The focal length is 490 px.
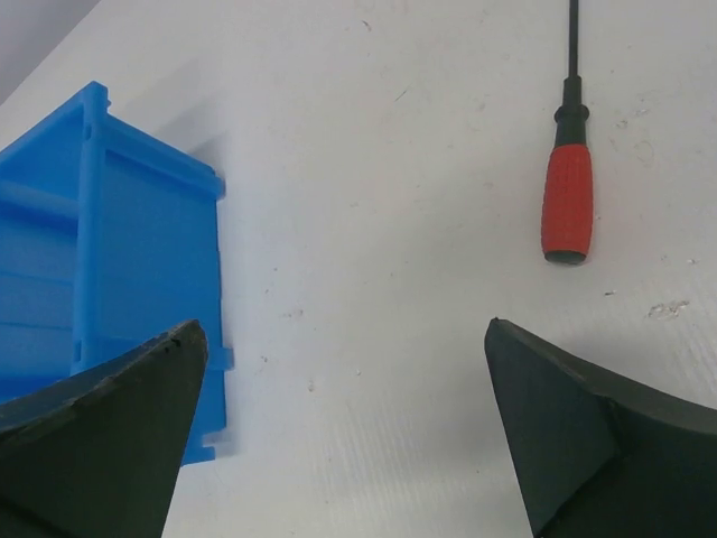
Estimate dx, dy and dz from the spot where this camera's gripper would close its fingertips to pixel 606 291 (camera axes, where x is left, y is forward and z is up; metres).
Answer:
(-0.120, 0.079, 0.008)

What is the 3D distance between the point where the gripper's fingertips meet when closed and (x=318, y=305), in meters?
0.165

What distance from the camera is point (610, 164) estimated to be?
0.785 feet

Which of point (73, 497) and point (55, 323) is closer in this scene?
point (73, 497)

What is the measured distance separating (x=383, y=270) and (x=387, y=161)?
7.1cm

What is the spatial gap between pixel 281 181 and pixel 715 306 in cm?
26.7

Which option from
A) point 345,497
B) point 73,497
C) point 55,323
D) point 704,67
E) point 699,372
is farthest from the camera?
point 55,323

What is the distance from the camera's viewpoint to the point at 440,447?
0.254m

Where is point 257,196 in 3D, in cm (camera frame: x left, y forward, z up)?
(7.6, 36.4, 5.5)

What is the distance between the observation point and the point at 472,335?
258mm

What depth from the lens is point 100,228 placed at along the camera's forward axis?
28.1cm

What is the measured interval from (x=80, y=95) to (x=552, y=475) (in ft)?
1.124

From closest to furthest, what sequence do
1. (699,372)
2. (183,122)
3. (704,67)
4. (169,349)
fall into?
(169,349)
(699,372)
(704,67)
(183,122)

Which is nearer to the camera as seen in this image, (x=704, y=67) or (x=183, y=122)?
(x=704, y=67)

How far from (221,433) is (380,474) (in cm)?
12.8

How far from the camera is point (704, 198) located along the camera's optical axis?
0.709 ft

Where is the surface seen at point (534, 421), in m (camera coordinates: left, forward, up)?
(-0.041, 0.112, -0.035)

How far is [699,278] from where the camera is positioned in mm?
211

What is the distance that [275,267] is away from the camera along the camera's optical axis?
13.36 inches

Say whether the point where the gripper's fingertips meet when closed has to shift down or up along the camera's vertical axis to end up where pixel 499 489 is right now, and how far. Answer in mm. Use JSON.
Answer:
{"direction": "down", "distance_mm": 89}

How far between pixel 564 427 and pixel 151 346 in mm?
94

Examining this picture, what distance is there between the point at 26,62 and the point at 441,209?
667mm

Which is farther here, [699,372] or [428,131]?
[428,131]

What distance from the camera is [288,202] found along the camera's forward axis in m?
0.345

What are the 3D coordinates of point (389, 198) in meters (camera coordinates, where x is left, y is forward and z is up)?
(-0.019, 0.302, 0.044)

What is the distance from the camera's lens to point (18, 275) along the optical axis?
369 millimetres

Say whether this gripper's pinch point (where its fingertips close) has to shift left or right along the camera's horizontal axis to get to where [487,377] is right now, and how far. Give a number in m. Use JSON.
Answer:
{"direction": "right", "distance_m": 0.070}
